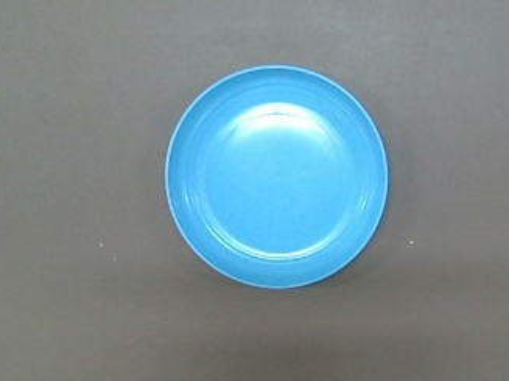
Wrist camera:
Determine the physical width of the round mid-blue plate seen at (276, 154). Answer in a sentence.
=> The real width of the round mid-blue plate seen at (276, 154) is roughly 198 mm.
How much distance separates the camera from the round mid-blue plate seen at (276, 154)? Answer in a sentence.
=> From where the picture was taken, the round mid-blue plate seen at (276, 154) is about 550 mm away.
